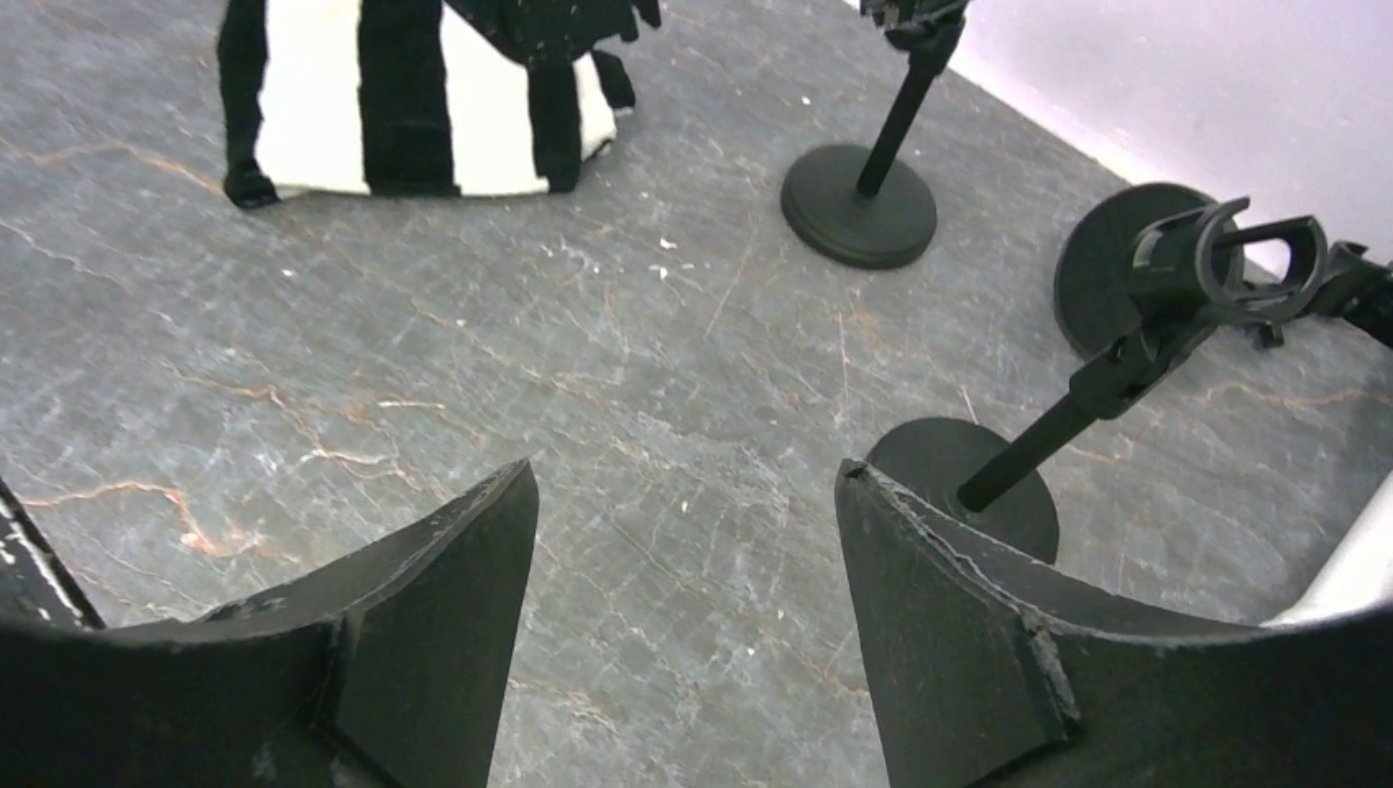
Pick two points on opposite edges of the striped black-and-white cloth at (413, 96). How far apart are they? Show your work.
Real size ~ 25.9 cm
Endpoints: (223, 105), (632, 86)
Apparent size = sqrt((632 - 223)**2 + (105 - 86)**2) = 409 px
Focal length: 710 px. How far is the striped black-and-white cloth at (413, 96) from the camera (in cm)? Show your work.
Depth = focal length * real size / apparent size = 710 * 25.9 / 409 = 45.0 cm
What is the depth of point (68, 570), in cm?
31.3
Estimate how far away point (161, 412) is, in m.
0.36
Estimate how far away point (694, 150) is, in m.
0.52
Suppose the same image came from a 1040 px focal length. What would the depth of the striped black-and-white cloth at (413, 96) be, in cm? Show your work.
Depth = focal length * real size / apparent size = 1040 * 25.9 / 409 = 65.9 cm
